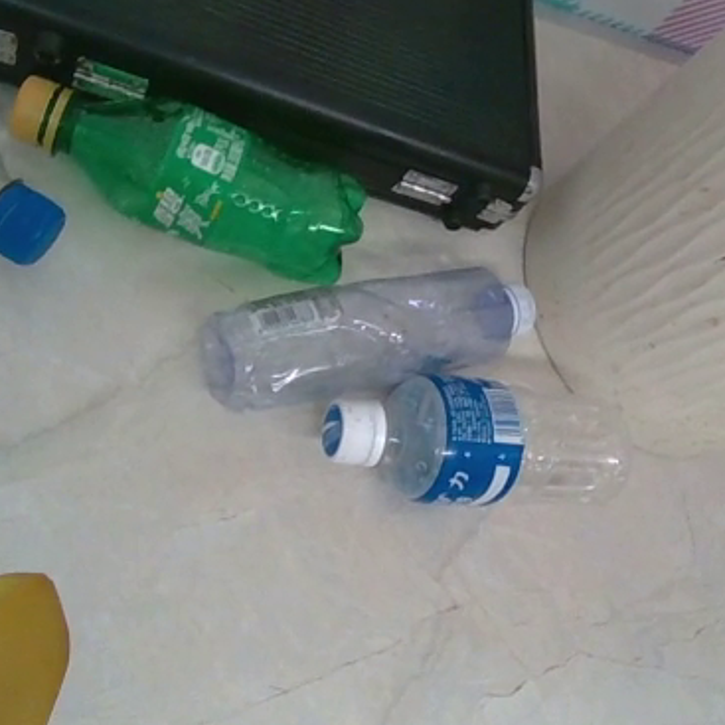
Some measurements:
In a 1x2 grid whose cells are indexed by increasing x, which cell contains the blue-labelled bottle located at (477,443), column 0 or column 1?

column 1

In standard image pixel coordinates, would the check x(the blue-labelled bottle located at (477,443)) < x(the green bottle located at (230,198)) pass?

no

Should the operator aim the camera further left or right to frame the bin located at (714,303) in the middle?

right

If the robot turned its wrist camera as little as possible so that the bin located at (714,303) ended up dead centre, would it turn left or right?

right

